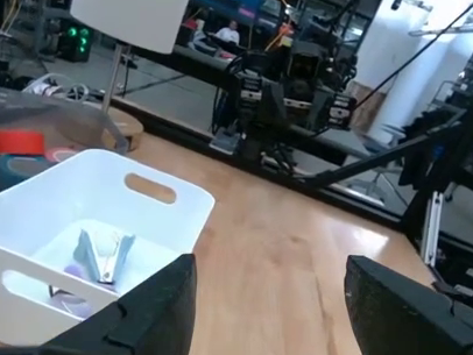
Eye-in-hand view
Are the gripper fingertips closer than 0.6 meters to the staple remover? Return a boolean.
True
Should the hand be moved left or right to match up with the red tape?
left
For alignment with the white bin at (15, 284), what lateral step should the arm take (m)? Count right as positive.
-0.152
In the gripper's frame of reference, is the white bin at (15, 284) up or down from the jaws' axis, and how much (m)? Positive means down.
0.078
